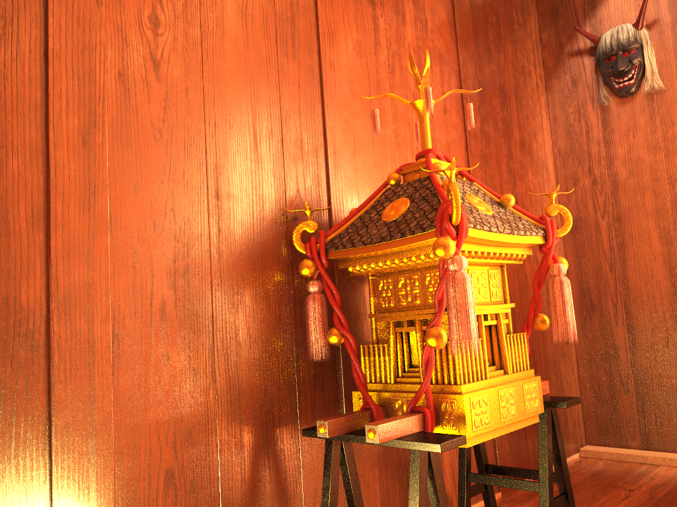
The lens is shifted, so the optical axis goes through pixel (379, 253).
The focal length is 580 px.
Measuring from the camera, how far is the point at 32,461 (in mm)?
1154

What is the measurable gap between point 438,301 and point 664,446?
188 centimetres

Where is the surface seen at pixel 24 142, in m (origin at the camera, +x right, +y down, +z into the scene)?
(-0.74, -0.23, 1.22)

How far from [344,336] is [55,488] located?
29.2 inches

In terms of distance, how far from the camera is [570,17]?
3.04 m

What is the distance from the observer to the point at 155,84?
1.46 m

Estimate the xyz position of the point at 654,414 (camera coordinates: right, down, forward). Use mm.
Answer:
(1267, 744, 2689)

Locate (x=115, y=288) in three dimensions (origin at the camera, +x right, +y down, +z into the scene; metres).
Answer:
(-0.60, 0.08, 1.32)

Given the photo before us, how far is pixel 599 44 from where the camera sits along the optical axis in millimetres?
2856

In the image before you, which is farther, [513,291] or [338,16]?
[513,291]

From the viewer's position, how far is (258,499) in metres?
1.51

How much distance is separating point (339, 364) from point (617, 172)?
182 cm

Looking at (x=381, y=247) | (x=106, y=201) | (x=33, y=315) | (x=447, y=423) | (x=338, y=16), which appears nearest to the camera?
(x=33, y=315)

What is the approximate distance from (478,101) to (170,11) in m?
1.44

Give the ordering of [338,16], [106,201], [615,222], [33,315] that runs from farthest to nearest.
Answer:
[615,222] > [338,16] > [106,201] > [33,315]

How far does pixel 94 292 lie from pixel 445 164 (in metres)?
0.98

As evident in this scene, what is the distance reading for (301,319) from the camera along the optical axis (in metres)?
1.70

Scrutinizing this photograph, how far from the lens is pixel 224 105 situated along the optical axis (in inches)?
63.1

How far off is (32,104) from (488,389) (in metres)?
1.23

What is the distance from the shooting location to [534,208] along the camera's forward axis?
284cm

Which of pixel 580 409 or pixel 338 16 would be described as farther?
pixel 580 409

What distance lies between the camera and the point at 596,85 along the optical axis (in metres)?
2.93

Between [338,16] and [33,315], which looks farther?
[338,16]
